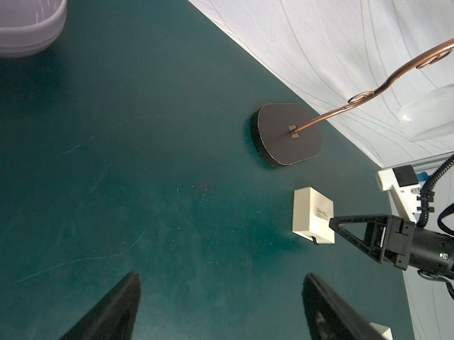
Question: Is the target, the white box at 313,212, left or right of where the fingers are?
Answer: Right, as far as I can tell.

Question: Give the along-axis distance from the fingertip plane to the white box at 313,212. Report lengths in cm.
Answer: About 22.9 centimeters.

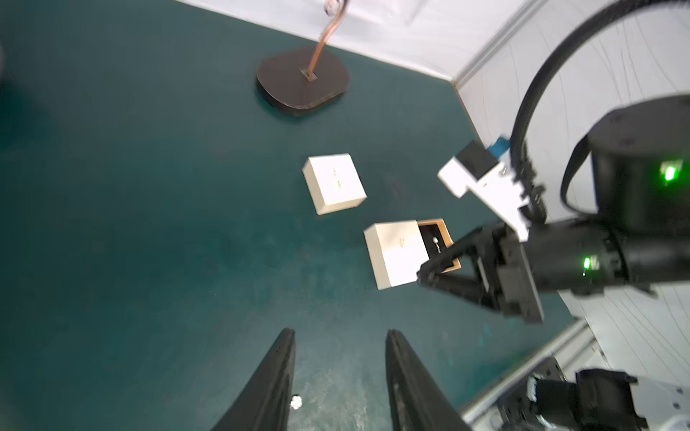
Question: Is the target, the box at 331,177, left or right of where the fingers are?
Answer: Left, as far as I can tell.

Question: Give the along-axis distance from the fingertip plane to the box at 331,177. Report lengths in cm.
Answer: About 29.8 centimeters.

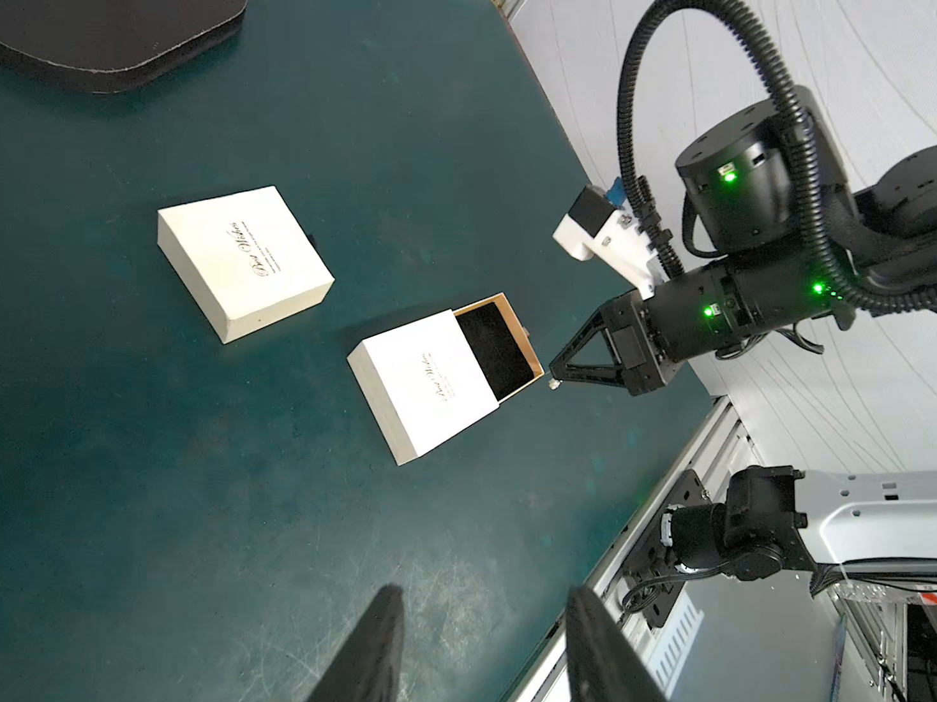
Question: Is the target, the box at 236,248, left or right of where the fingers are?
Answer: Left, as far as I can tell.

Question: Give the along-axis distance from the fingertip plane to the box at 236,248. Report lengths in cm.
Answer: About 22.2 centimeters.

